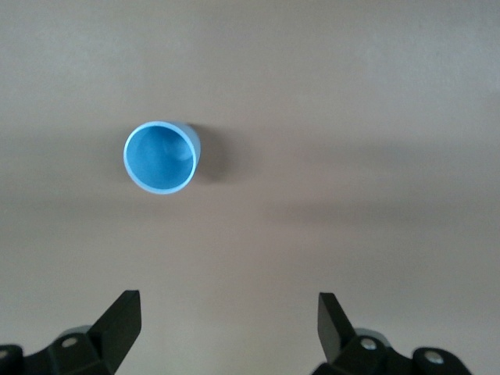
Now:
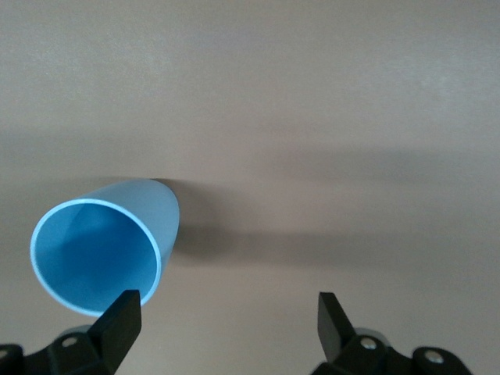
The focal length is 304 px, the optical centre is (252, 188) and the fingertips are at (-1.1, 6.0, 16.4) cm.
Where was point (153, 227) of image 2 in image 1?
[192, 142]
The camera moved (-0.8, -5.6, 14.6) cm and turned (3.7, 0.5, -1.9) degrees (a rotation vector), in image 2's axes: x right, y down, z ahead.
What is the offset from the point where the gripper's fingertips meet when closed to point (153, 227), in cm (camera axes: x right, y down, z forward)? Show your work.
In image 1: (192, 142)
Lens distortion: small
With the camera's turn undone = (192, 142) rotated by (-3.7, -0.5, 1.9) degrees = (191, 160)
Parallax in y = 160 − 227 = -67 px
Pixels from centre = 160 − 188 = -28 px
Depth = (focal length × move down − pixels from centre × move ahead) / parallax = (304 × (-5.6) − (-28) × 14.6) / (-67) = (-1702.4 − (-408.8)) / (-67) = -1293.6 / (-67) = 19.3 cm
Right of the camera = (x − centre x) × depth / focal length = (153 − 252) × 19.3 / 304 = -6.3 cm
Down from the camera = (y − centre y) × depth / focal length = (227 − 188) × 19.3 / 304 = 2.5 cm
From the fingertips = (right, down, depth) − fingertips = (-6.3, 2.5, 19.3) − (-1.1, 6.0, 16.4) = (-5.2, -3.5, 2.9) cm
Between the fingers? no
